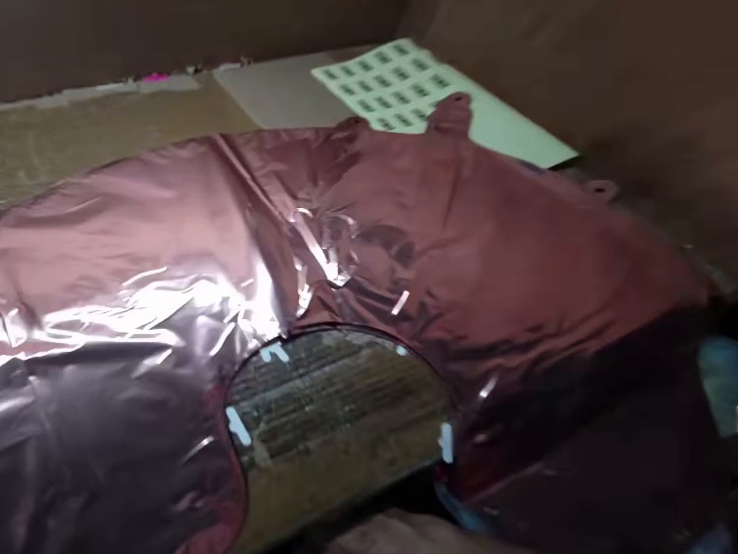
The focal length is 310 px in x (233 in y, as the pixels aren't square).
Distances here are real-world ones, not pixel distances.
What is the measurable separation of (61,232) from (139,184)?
0.09m

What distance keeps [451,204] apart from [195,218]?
0.25m

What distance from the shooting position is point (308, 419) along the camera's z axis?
0.21 m

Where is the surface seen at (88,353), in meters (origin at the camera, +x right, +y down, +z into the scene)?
(-0.197, 0.073, 0.174)

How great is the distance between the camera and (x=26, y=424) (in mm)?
143

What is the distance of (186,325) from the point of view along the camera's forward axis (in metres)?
0.21

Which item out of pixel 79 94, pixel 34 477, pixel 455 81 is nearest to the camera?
pixel 34 477

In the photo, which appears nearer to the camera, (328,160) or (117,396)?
(117,396)

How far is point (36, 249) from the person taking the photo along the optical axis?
19.1cm

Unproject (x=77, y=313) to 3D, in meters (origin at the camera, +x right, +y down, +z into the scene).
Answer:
(-0.218, 0.037, 0.184)

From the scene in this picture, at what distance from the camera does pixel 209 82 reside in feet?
1.15

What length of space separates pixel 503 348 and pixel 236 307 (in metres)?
0.21

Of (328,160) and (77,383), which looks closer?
(77,383)

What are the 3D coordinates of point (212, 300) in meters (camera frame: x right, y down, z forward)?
(-0.122, 0.024, 0.224)

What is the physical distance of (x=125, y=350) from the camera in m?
0.18

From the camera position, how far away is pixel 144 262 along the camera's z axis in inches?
8.55

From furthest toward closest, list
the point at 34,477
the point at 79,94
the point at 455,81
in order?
1. the point at 455,81
2. the point at 79,94
3. the point at 34,477

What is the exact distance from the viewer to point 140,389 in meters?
0.18

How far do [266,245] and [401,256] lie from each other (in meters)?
0.12

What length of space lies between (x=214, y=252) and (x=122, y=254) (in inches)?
3.04

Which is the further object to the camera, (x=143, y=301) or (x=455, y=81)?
(x=455, y=81)

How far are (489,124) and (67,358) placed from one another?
1.715 feet

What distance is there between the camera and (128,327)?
0.19 m
